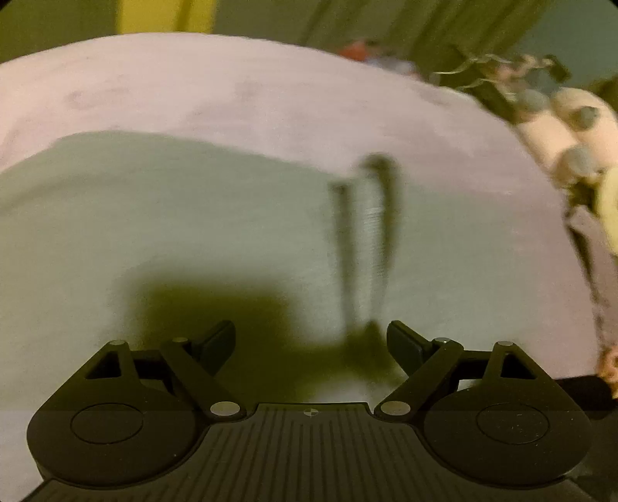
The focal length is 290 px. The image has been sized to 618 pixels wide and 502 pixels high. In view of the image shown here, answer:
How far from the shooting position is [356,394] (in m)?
0.14

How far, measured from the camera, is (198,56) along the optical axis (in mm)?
265

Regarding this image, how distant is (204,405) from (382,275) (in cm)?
14.0

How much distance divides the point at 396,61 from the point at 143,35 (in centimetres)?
86.9

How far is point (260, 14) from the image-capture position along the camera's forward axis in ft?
2.31

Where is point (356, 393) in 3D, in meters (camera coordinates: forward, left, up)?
(0.144, -0.026, -0.075)

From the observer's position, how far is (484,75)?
32.23 inches

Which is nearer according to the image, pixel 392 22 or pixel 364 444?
pixel 364 444

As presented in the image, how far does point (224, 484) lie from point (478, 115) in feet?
2.28

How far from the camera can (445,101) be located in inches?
17.23

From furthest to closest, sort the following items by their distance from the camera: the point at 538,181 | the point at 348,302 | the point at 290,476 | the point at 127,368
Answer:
the point at 538,181 > the point at 348,302 > the point at 127,368 > the point at 290,476

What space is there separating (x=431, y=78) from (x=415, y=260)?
3.947 feet

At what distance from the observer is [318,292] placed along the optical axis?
0.16 metres

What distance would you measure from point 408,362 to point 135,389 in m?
0.10

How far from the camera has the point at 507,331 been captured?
20.9cm

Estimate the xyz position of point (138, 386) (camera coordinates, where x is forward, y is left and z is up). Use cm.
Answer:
(6.1, 4.6, -3.5)

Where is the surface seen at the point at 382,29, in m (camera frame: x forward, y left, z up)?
(0.839, -0.283, 0.874)

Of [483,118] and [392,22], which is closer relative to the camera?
[483,118]

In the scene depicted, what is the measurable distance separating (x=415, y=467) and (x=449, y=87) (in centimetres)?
128.4

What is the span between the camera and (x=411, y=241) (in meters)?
0.20

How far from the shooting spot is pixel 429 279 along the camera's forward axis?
19.3 centimetres

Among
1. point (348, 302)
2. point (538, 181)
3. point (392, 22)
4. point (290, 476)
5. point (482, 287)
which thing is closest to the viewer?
point (290, 476)

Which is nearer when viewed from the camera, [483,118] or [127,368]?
[127,368]
